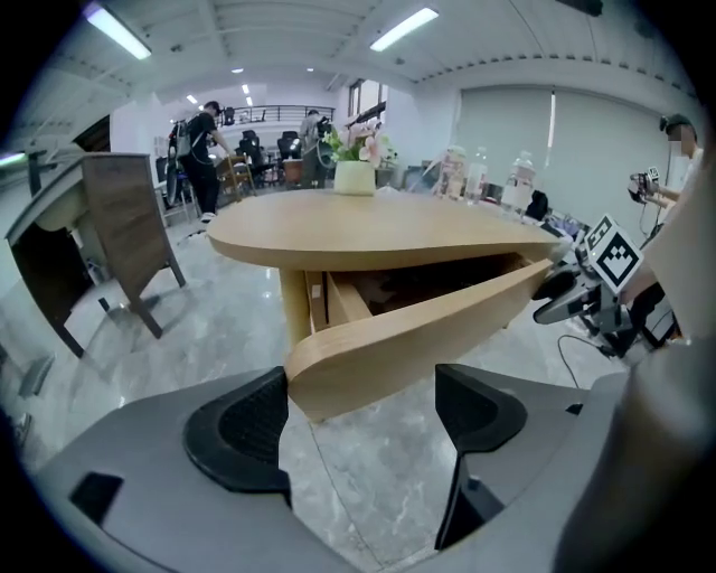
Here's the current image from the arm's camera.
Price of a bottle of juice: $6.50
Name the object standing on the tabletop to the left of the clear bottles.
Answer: A pale vase of flowers
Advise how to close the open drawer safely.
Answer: Push its curved front in slowly and evenly, keeping fingers clear of the gap.
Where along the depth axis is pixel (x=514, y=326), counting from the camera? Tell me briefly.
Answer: 639 mm, roughly.
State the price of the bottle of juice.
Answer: The bottle of juice costs $6.50.
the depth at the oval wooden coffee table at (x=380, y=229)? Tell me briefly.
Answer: Roughly 149 mm from the viewpoint.
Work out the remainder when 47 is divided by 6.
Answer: The remainder is 5
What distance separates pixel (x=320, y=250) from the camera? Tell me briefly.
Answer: I'd say 105 mm.
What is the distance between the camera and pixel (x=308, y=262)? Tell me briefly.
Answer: About 108 mm.
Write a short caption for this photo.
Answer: Gripper facing a wooden table with an open drawer
